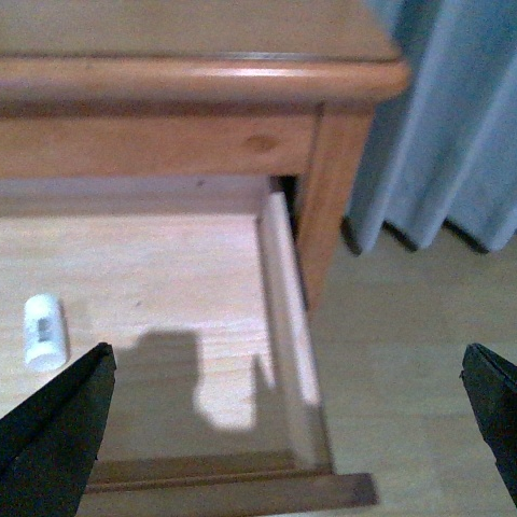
### Does the end effector have to travel left to line up with the drawer at (172, 269)? (yes/no)
Yes

### What is the remaining forward travel for the fingers to reach the drawer at (172, 269) in cm? Just the number.
25.3

